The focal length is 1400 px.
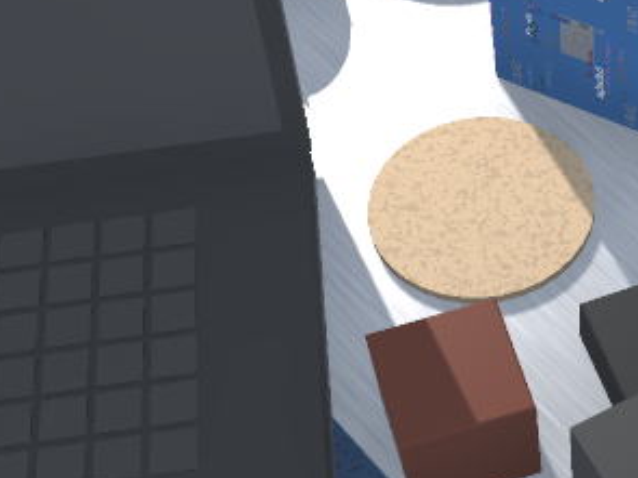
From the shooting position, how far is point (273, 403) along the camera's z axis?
1.581 feet

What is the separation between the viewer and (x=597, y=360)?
471mm

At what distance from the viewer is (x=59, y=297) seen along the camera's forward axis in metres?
0.52

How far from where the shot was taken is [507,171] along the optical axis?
536 millimetres

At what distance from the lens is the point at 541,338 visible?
49.3 centimetres

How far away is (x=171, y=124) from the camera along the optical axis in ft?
1.78

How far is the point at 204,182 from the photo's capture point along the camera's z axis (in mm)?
546
